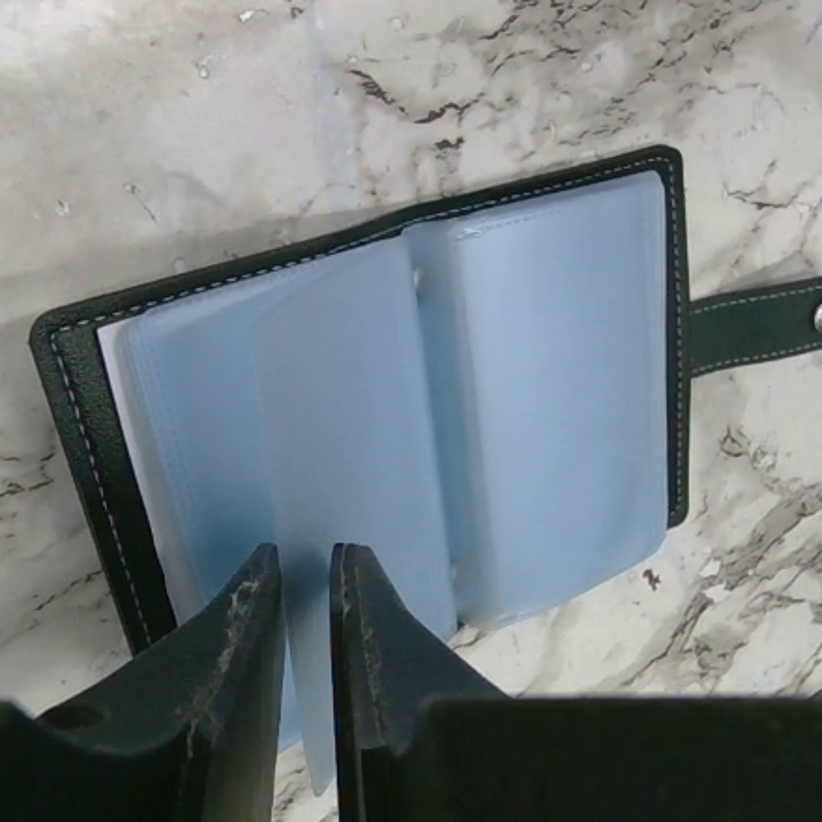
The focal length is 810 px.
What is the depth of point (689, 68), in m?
0.194
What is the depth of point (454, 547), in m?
0.189
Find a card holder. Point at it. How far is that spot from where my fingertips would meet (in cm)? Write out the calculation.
Where the fingertips would meet: at (314, 562), depth ≈ 14.9 cm
Card holder: at (397, 384), depth ≈ 16.4 cm
Ahead = object depth − fingertip depth = 16.4 − 14.9 = 1.5 cm
Right of the fingertips ≈ 1.6 cm
Down from the fingertips ≈ -3.4 cm
Straight-line distance = √(ahead² + right² + down²) = √(1.5² + 1.6² + (-3.4)²) = 4.0 cm
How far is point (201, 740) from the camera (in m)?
0.064
